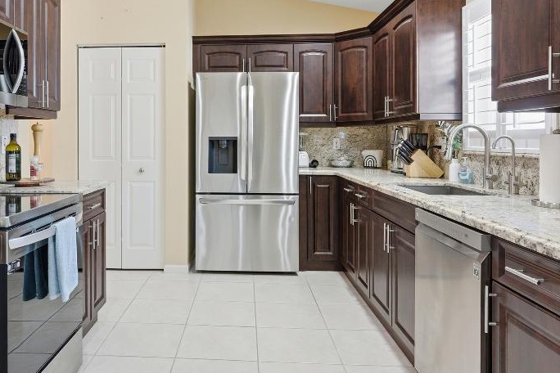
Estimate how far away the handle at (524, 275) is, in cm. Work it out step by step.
Opposite edges: (504, 269), (543, 283)
Actual size ≈ 11.9 cm
Size in pixels = √((543 - 504)² + (283 - 269)²) = 41 px
Focal length ≈ 440 px
Depth = focal length · actual size / size in pixels = 440 · 11.9 / 41 = 127.7 cm
